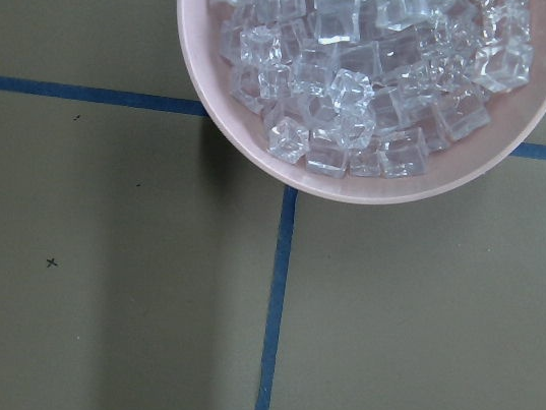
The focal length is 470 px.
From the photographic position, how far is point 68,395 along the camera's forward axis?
0.359m

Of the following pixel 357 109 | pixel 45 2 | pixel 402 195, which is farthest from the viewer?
pixel 45 2

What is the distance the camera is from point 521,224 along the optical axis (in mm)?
340

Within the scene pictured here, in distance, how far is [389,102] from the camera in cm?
27.5

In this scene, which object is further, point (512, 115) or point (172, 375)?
point (172, 375)

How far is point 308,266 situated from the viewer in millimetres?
347

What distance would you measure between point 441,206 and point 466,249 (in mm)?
37

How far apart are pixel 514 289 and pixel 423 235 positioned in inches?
3.06

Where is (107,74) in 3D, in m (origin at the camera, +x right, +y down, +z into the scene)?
(-0.121, -0.095, 0.342)

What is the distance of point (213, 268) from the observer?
0.349m

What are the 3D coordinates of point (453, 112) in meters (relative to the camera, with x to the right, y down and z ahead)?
(0.107, -0.055, 0.276)

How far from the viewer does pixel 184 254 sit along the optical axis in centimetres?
34.9

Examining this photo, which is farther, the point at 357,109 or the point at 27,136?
the point at 27,136

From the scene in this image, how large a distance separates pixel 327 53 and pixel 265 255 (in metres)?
0.152

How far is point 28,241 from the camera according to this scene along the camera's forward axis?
1.155 ft

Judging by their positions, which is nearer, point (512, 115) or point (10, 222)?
point (512, 115)

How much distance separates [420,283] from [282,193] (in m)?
0.121

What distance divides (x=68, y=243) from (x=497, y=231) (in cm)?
31.5

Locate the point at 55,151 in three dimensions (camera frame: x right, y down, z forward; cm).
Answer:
(-16.0, -4.0, 34.7)

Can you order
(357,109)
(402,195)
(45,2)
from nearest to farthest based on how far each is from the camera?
1. (402,195)
2. (357,109)
3. (45,2)

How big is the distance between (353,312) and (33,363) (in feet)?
0.800

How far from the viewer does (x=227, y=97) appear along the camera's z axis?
10.72 inches

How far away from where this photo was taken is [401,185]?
26.6 cm
